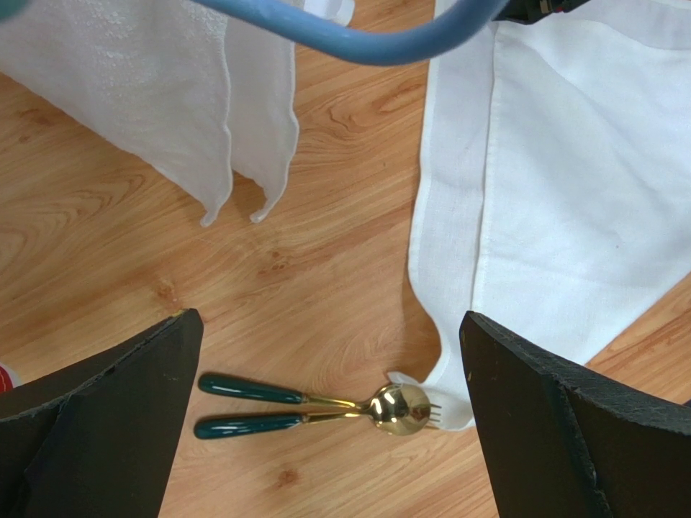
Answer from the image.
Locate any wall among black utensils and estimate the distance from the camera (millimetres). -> Wall among black utensils not visible.
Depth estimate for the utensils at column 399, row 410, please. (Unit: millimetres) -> 385 millimetres.
